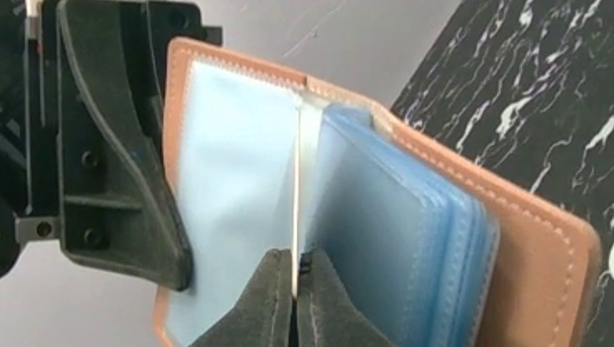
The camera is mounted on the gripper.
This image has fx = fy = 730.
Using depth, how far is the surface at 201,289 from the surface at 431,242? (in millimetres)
Approx. 104mm.
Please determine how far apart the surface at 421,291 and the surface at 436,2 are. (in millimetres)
Approx. 782mm.
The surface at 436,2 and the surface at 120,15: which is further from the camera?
The surface at 436,2.
